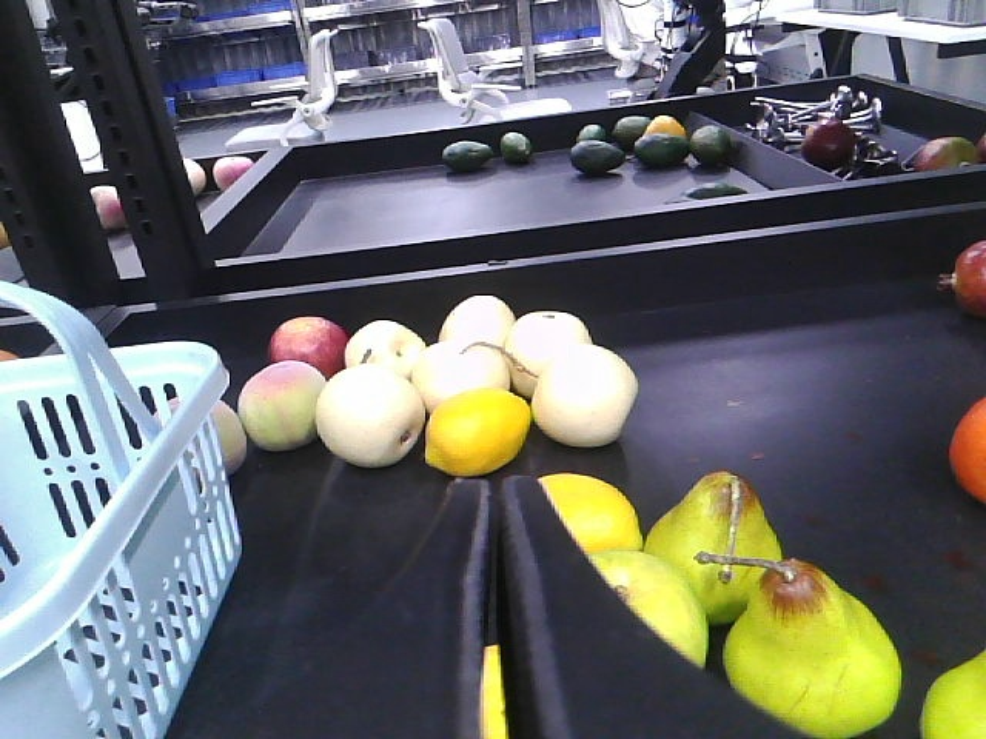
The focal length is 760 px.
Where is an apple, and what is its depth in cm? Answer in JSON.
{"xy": [367, 408], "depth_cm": 59.3}
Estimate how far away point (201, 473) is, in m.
0.47
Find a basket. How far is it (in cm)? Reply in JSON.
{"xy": [120, 535], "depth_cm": 34.2}
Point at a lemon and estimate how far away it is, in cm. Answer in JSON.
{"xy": [478, 430], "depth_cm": 57.0}
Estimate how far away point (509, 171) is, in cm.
148.3
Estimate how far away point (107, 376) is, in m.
0.36
